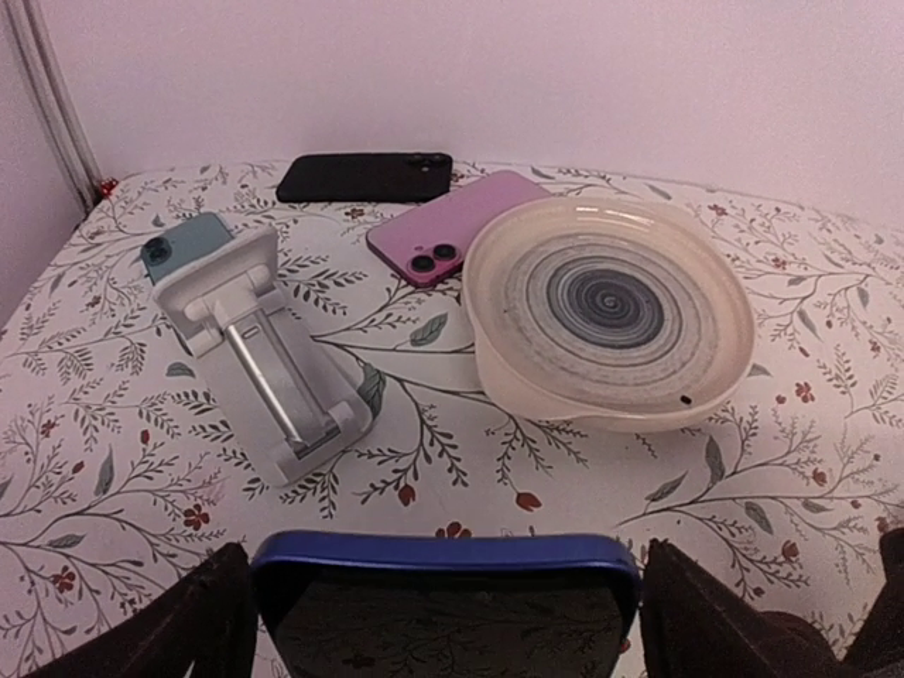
Operator: How far left or right of the fingertips is the blue phone @ (x=349, y=603) in centimeters?
Robot: left: 1.8 cm
Operator: Horizontal alignment with the phone stand @ (x=293, y=410) requires moving which way, left or right?
A) right B) left
Robot: B
Operator: Tell me the distance from the viewpoint to the phone stand @ (x=293, y=410).
A) 31.4 cm B) 20.7 cm
Robot: B
